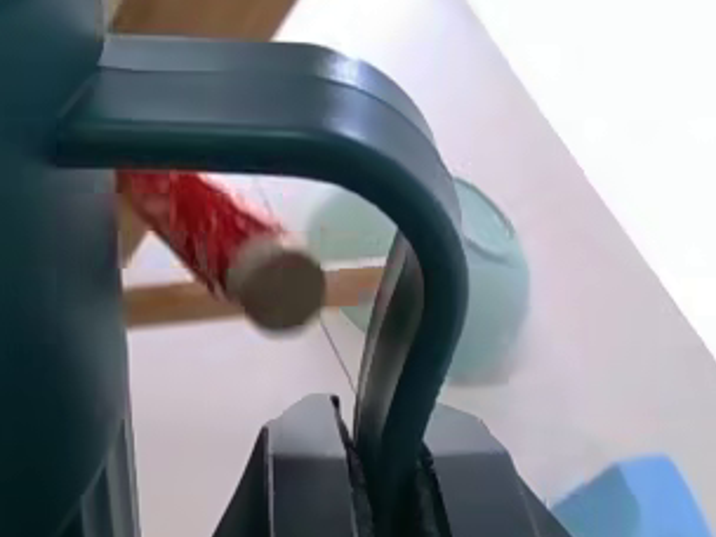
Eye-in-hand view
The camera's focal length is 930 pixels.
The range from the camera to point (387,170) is 0.065 meters.
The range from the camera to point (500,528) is 0.069 meters.
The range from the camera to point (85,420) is 0.072 meters.
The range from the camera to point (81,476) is 0.073 meters.
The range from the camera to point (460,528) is 0.068 meters.
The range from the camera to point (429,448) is 0.077 meters.
